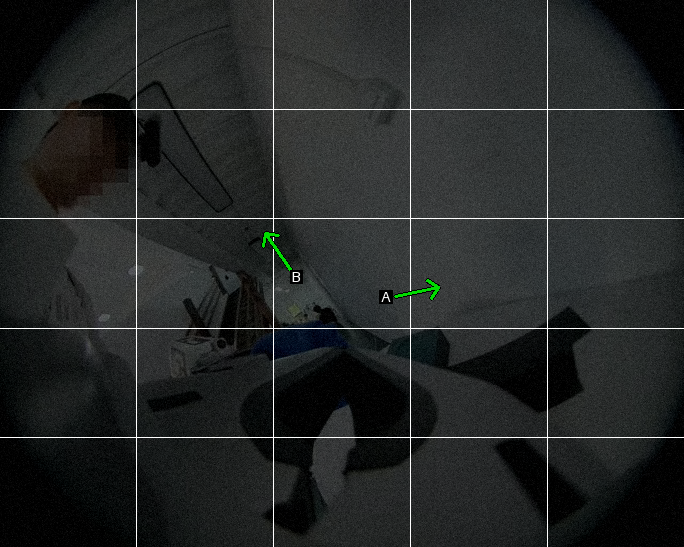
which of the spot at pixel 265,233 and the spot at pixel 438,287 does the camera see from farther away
The spot at pixel 265,233

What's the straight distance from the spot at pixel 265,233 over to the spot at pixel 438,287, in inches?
About 117.5 in

